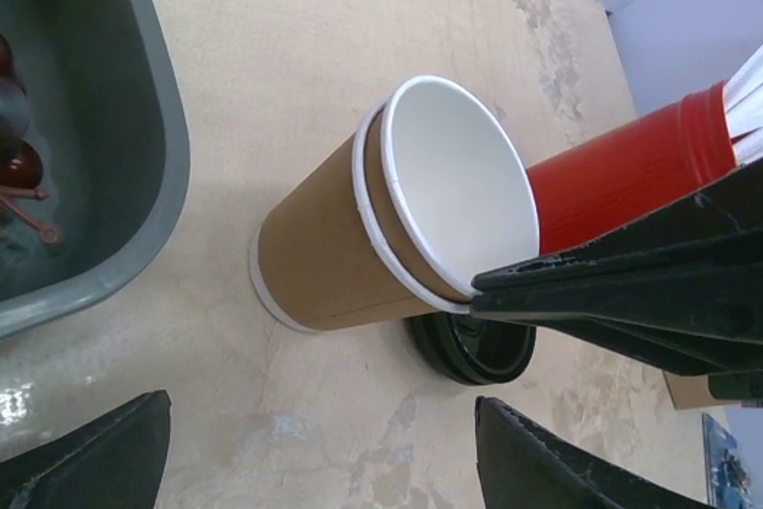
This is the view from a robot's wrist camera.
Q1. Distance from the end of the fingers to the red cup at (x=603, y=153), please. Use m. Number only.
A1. 0.303

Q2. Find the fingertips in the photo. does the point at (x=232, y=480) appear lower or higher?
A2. lower

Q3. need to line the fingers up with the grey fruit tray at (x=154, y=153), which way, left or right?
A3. left

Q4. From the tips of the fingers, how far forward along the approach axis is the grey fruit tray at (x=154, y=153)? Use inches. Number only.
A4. 3.1

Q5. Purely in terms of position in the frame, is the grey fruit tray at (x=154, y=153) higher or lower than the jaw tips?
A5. higher

